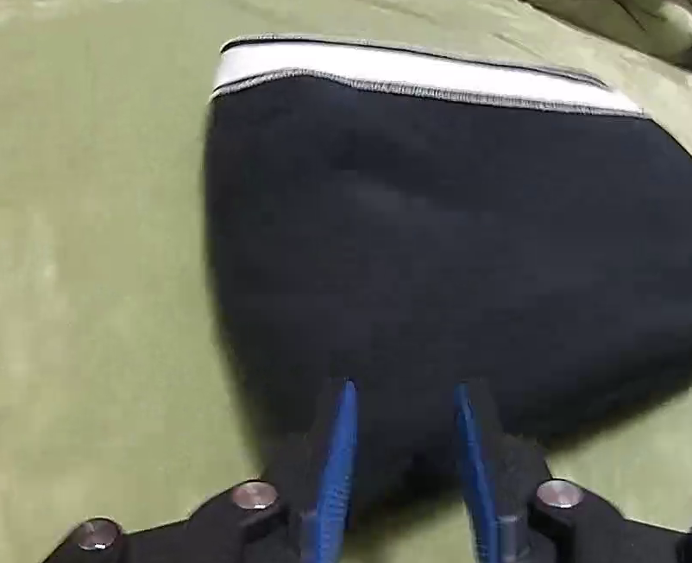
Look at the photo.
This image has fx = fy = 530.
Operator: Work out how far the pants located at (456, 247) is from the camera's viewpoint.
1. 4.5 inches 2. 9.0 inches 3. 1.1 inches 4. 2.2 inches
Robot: 2
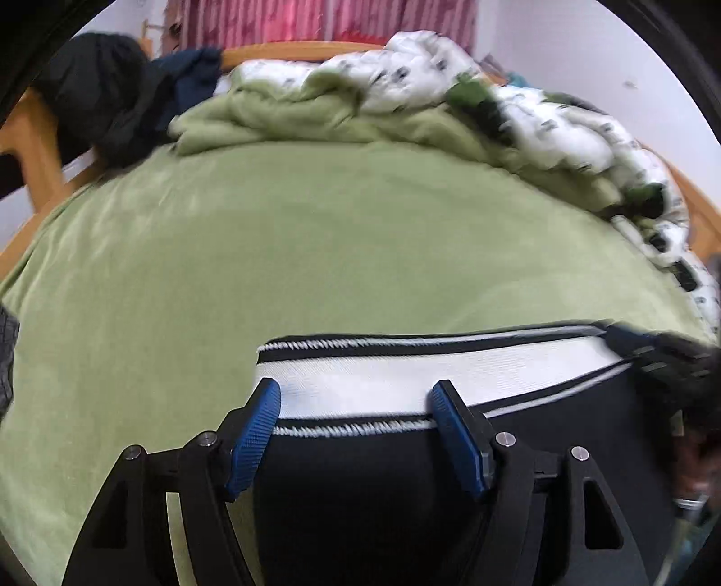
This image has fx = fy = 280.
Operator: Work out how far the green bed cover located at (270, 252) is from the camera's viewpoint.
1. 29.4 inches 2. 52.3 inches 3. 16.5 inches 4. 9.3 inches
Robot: 4
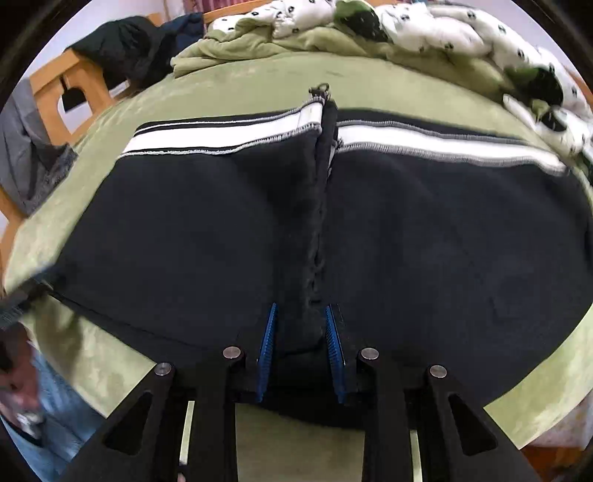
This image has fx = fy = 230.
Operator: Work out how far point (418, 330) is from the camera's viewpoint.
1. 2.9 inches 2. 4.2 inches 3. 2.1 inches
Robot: 2
